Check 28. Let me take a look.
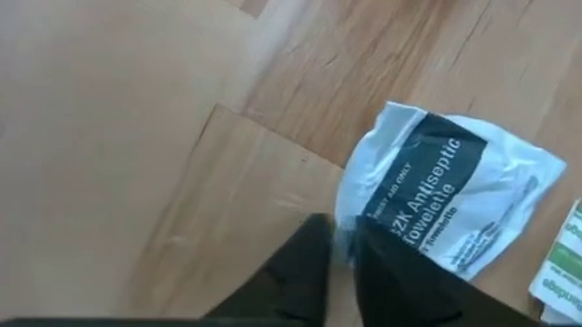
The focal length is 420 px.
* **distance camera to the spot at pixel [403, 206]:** 9.5 cm.
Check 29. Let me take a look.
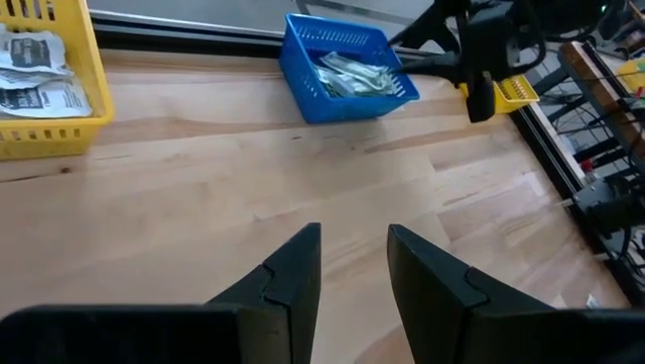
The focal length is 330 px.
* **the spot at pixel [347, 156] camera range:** 37.3 cm.
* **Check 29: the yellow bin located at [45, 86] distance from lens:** 21.0 cm.
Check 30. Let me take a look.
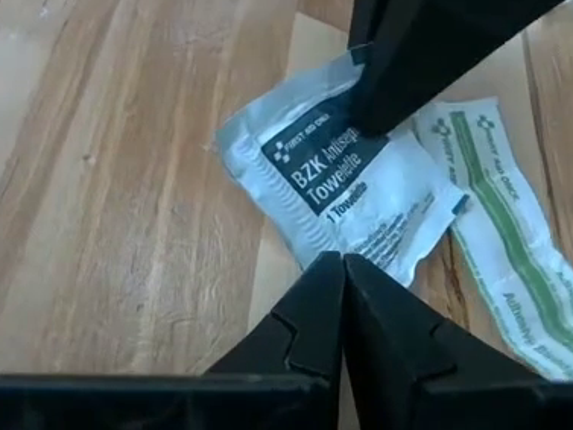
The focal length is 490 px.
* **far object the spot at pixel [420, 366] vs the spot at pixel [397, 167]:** The spot at pixel [397, 167].
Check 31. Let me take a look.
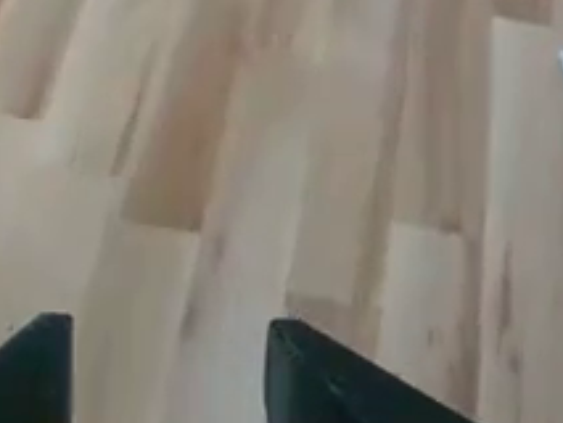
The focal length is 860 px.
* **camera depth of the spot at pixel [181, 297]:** 39.1 cm.
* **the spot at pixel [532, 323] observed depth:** 41.8 cm.
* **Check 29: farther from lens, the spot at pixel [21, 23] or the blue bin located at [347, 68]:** The blue bin located at [347, 68].
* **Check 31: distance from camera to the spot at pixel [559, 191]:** 45.7 cm.
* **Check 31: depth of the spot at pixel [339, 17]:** 49.1 cm.
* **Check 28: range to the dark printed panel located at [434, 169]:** 9.5 cm.
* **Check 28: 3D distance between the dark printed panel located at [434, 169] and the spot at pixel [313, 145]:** 2.8 cm.
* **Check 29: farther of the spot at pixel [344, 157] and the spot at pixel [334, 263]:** The spot at pixel [344, 157].
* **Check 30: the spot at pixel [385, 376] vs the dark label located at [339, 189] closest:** The spot at pixel [385, 376].
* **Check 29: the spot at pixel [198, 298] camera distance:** 23.2 cm.
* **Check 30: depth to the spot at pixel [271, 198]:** 11.4 cm.
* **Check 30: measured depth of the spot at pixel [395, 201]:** 12.1 cm.
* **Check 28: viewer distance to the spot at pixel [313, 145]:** 9.2 cm.
